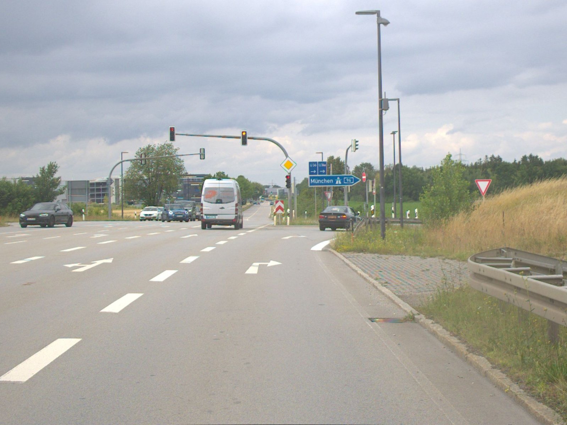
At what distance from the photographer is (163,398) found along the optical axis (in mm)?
9521

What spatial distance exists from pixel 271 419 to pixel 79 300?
10.5 m

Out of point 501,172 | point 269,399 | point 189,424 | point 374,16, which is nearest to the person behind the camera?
point 189,424

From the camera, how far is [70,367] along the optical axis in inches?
441

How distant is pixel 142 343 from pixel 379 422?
518 centimetres

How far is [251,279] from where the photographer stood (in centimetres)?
2397

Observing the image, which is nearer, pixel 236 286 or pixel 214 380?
pixel 214 380

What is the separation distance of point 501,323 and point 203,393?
4.45 meters

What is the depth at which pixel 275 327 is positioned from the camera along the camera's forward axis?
15.1 metres

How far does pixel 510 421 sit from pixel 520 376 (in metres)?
1.23

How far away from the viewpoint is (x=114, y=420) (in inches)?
341

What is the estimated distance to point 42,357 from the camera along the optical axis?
1189cm

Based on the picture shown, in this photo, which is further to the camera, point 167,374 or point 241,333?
point 241,333

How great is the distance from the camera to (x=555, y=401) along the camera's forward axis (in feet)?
28.8

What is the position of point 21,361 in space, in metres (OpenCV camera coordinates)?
(-2.52, 1.43, 11.65)

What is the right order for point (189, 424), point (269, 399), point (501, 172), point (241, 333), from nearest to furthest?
point (189, 424)
point (269, 399)
point (241, 333)
point (501, 172)

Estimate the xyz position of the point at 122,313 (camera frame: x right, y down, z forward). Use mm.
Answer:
(-2203, 1371, 16642)

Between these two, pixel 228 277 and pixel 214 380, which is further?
pixel 228 277

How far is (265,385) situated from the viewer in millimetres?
10319

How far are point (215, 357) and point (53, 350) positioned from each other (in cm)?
173

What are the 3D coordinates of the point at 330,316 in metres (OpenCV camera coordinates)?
(0.64, 1.40, 16.44)

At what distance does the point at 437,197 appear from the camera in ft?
151

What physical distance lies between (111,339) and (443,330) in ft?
12.3
